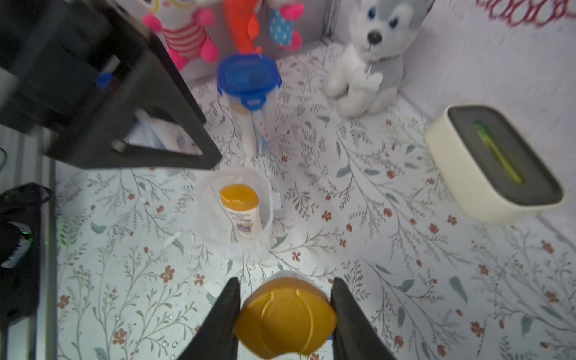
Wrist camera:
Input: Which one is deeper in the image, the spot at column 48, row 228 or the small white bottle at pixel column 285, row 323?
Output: the spot at column 48, row 228
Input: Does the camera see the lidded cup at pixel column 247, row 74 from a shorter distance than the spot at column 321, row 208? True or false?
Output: true
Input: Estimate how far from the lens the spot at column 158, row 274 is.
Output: 0.286 m
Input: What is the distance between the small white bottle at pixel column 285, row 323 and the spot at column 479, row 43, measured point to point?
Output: 0.528 m
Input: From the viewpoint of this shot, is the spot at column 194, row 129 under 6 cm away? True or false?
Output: false
